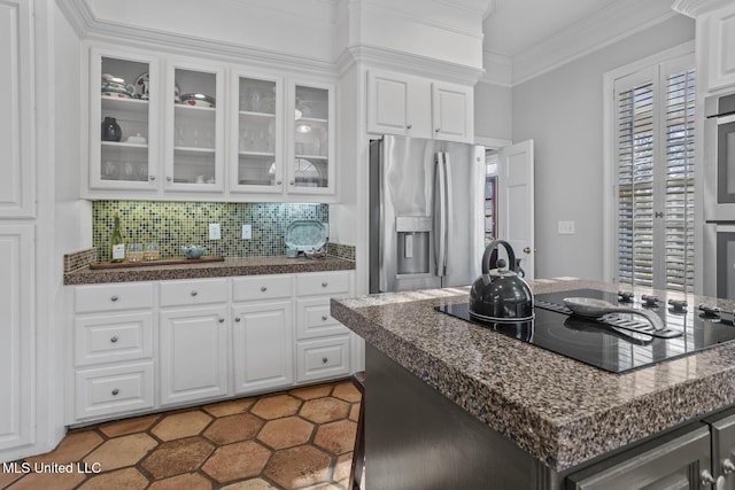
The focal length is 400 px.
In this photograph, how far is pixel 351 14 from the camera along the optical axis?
286cm

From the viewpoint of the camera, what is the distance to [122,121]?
2.58 metres

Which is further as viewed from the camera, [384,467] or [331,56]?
[331,56]

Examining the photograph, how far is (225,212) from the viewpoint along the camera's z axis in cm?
312

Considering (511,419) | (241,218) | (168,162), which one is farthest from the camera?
(241,218)

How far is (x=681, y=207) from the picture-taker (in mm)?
2875

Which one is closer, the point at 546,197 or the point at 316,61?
the point at 316,61

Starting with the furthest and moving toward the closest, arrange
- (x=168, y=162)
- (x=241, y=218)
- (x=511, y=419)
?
(x=241, y=218) → (x=168, y=162) → (x=511, y=419)

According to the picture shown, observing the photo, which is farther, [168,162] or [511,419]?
[168,162]

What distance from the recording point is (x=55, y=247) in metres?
2.07

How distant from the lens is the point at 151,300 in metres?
2.38

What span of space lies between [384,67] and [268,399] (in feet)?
8.26

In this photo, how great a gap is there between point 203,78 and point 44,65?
0.96m

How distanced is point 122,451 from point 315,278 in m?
1.44

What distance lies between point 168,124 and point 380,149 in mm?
1437

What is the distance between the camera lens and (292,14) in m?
2.98

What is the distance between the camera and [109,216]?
280 cm

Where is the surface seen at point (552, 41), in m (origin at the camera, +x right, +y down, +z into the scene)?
(1.75, -1.92, 3.76)

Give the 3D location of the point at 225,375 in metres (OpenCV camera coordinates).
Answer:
(-0.92, 0.85, 2.58)

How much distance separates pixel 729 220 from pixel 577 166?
1.60 metres

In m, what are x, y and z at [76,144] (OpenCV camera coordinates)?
(-1.74, -0.60, 2.38)

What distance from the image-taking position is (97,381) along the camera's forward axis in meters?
2.27

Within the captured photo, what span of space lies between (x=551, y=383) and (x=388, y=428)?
27.7 inches
